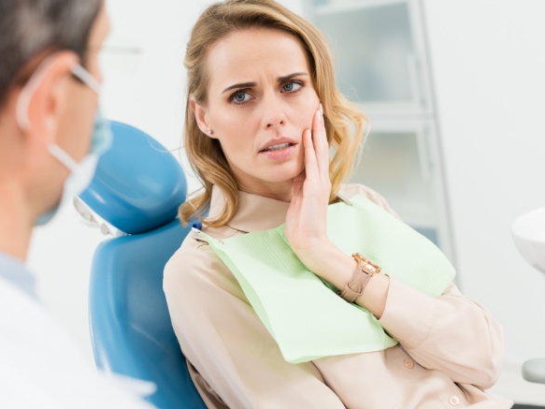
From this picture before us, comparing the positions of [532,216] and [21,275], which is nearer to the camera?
[21,275]

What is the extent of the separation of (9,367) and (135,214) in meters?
0.61

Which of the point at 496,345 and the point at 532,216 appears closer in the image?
the point at 496,345

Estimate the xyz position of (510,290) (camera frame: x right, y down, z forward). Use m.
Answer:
(0.54, 0.20, 1.46)

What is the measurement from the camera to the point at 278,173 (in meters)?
1.11

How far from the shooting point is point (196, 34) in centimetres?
114

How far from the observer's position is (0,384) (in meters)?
0.59

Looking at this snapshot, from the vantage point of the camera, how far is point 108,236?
128 cm

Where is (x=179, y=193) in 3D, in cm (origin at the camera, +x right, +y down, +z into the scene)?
(-19, -2, 125)

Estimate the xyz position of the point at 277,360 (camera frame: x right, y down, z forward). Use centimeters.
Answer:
(1, 25, 101)

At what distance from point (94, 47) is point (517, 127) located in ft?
3.51

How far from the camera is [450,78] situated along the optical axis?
1.74m

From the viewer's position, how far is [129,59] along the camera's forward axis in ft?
2.88

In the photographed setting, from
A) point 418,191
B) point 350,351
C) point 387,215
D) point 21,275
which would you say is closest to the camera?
point 21,275

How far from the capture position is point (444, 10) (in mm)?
1650

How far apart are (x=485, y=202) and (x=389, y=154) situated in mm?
466

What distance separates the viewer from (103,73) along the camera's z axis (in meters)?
0.81

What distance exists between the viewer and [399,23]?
72.7 inches

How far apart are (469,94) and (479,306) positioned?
715 millimetres

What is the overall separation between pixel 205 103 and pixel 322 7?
2.16ft

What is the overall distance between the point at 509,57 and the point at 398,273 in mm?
687

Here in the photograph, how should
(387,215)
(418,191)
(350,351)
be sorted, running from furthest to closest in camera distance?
1. (418,191)
2. (387,215)
3. (350,351)

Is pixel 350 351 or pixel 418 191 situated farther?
pixel 418 191
